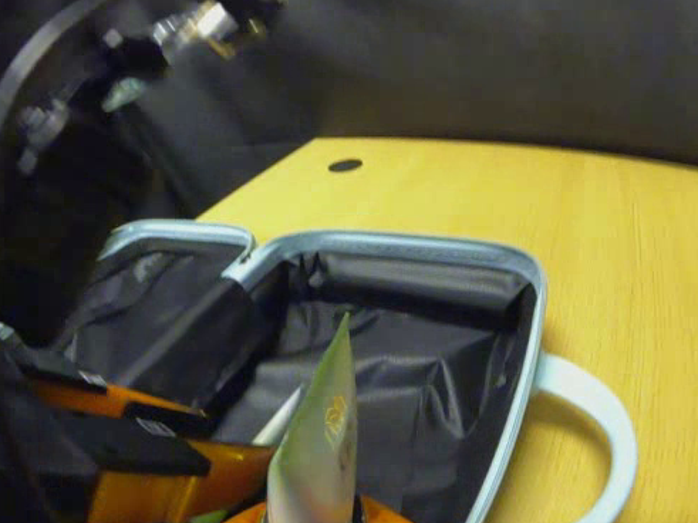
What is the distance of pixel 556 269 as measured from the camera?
0.411 metres

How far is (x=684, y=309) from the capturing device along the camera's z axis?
332 mm

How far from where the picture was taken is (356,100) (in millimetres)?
725

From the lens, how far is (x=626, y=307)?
1.141 ft

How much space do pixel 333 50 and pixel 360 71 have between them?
0.060 meters

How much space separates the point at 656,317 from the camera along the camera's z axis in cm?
33.1

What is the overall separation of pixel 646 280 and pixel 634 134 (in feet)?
1.138

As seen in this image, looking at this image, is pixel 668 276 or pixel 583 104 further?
pixel 583 104

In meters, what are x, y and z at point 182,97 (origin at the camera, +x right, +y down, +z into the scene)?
(-0.321, -0.380, 0.808)

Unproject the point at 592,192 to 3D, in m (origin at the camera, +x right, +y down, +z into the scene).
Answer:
(0.320, -0.110, 0.532)

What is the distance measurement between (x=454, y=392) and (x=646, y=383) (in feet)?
0.498

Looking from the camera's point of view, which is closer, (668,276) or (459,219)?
(668,276)

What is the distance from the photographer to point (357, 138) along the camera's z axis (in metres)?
0.782

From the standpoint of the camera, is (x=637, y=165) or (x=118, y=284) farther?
(x=637, y=165)

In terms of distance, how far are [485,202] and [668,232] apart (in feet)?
0.767

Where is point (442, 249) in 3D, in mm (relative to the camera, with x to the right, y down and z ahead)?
(77, -12, 366)

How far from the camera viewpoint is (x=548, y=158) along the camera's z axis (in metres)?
0.637

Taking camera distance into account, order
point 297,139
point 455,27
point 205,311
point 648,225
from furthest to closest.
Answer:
point 297,139 → point 455,27 → point 648,225 → point 205,311

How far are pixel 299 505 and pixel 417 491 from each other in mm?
179

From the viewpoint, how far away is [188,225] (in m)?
0.494

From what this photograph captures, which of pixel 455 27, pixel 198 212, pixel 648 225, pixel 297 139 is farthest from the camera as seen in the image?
pixel 198 212

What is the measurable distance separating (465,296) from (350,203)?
263 mm

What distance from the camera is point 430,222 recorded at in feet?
1.670
